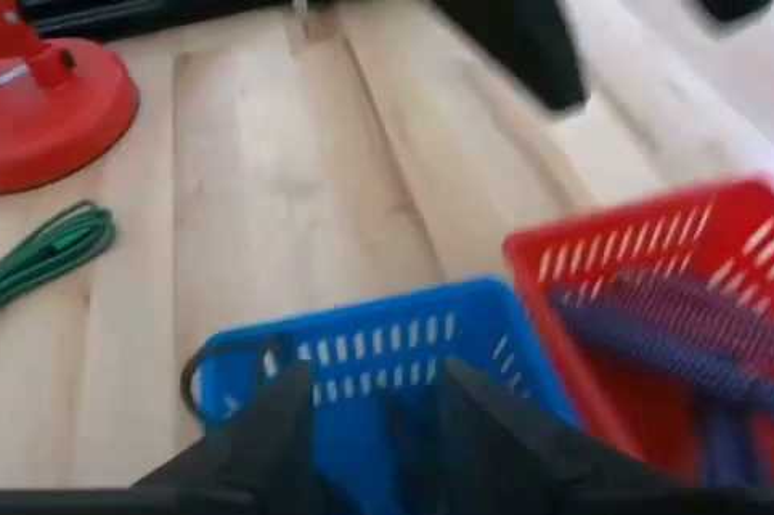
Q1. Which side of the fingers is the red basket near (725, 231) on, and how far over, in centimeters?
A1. right 15.4cm

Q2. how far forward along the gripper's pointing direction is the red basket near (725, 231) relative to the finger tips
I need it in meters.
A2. around 0.115m

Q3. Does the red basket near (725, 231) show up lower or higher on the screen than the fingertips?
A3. higher

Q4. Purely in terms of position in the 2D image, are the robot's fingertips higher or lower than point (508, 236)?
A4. lower

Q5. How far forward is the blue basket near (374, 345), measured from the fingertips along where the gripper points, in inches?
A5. around 3.3in

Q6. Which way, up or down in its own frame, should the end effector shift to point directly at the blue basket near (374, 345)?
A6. down

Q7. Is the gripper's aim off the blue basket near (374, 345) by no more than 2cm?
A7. no

